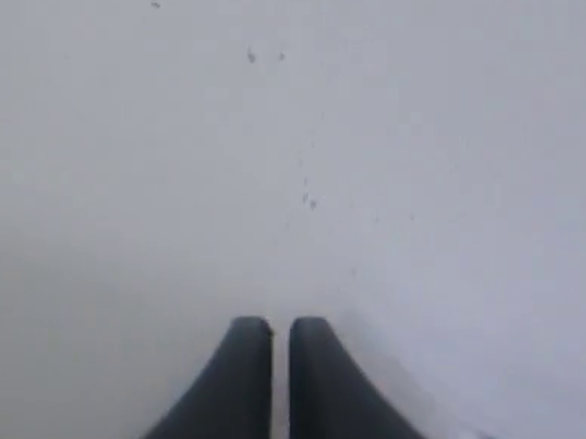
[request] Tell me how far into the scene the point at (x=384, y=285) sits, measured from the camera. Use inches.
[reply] 26.4 in
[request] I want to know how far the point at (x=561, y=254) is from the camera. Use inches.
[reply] 26.8 in
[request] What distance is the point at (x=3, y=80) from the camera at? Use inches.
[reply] 24.7 in
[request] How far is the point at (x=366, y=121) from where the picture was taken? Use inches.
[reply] 25.7 in
